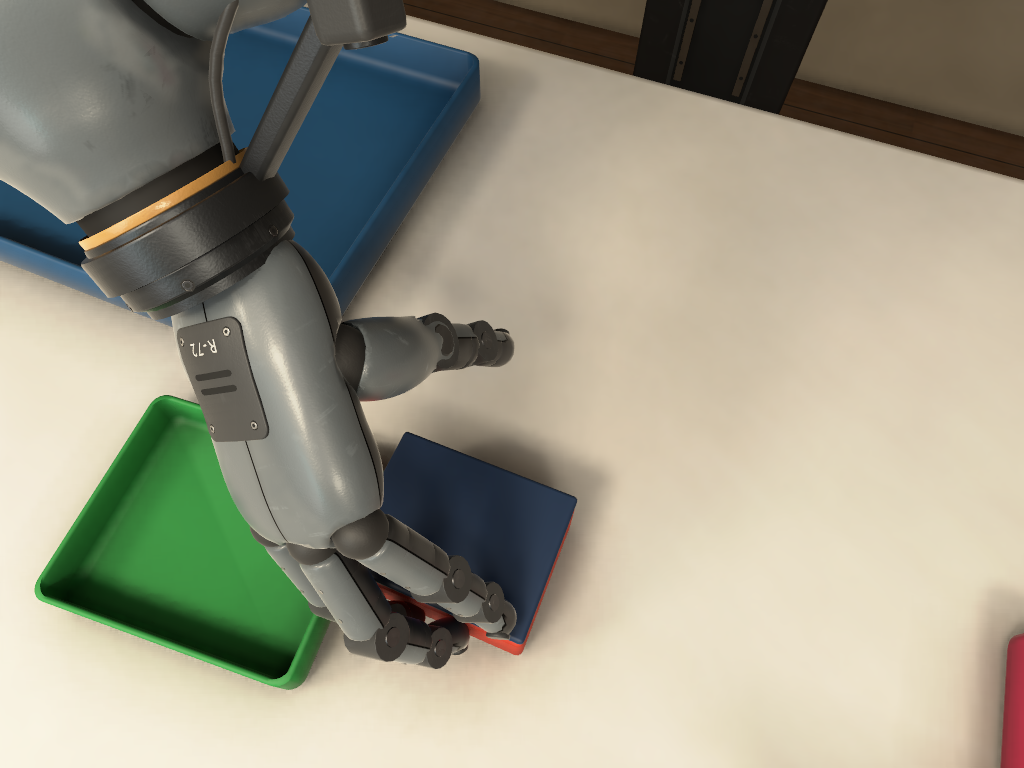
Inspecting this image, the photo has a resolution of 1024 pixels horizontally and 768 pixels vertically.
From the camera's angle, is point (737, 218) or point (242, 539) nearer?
point (242, 539)

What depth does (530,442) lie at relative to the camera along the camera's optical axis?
36.9 centimetres

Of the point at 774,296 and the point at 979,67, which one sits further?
the point at 979,67

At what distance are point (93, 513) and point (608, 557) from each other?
25.4 cm

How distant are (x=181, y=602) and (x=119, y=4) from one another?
0.264 metres

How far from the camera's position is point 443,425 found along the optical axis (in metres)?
0.374

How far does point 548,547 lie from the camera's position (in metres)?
0.302

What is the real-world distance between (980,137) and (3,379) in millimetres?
2194

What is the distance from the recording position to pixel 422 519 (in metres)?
0.308

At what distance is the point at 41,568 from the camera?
0.336m

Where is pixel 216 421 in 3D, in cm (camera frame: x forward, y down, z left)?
(22.6, 1.3, 9.9)

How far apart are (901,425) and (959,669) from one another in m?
0.126

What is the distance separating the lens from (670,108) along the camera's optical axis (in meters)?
0.495

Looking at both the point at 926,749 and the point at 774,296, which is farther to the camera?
the point at 774,296

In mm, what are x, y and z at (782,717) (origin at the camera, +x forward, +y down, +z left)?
(306, 151, -123)

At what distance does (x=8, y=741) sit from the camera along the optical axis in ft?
0.983

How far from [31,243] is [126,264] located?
1.023 feet

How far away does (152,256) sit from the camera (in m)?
0.189

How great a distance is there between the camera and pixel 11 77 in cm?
16.3

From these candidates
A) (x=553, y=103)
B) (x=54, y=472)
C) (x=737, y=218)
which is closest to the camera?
(x=54, y=472)

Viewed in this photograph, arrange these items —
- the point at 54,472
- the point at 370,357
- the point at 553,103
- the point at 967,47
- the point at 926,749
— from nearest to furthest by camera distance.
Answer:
the point at 370,357 → the point at 926,749 → the point at 54,472 → the point at 553,103 → the point at 967,47

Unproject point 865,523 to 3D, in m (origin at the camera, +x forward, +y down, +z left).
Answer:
(0.348, 0.072, -0.183)

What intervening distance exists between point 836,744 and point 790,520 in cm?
10.2
